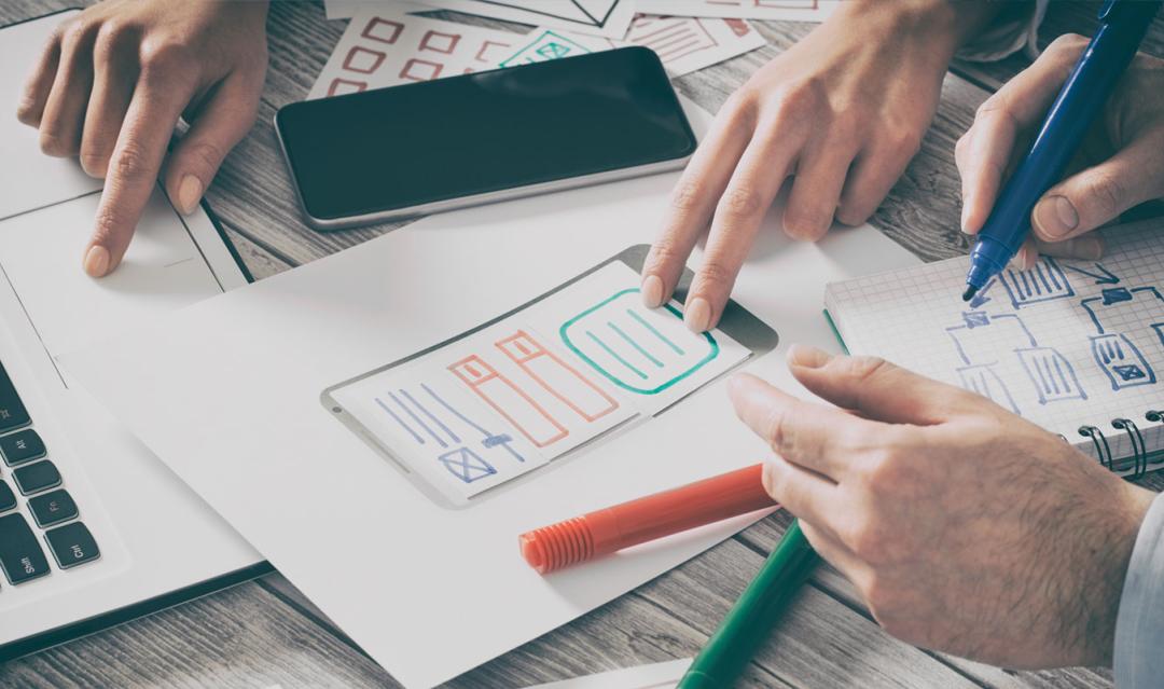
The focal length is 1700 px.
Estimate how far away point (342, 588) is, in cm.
52.9
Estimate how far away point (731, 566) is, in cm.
54.4
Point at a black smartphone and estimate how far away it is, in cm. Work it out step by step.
Position in the image: (481, 137)
Opposite edges: (289, 165), (680, 106)
Size in the image = √((680 - 289)² + (165 - 106)²) = 395 px
Real size ≈ 15.5 cm
Depth = focal length · real size / size in the image = 1700 · 15.5 / 395 = 66.7 cm
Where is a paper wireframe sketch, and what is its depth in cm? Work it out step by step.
Position in the image: (535, 383)
Opposite edges: (363, 439), (761, 324)
Size in the image = √((761 - 363)² + (439 - 324)²) = 414 px
Real size ≈ 14.2 cm
Depth = focal length · real size / size in the image = 1700 · 14.2 / 414 = 58.3 cm
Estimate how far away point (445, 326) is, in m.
0.604
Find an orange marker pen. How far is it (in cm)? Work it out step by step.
Position in the image: (646, 518)
Opposite edges: (523, 555), (762, 485)
Size in the image = √((762 - 523)² + (555 - 485)²) = 249 px
Real size ≈ 7.9 cm
Depth = focal length · real size / size in the image = 1700 · 7.9 / 249 = 53.9 cm
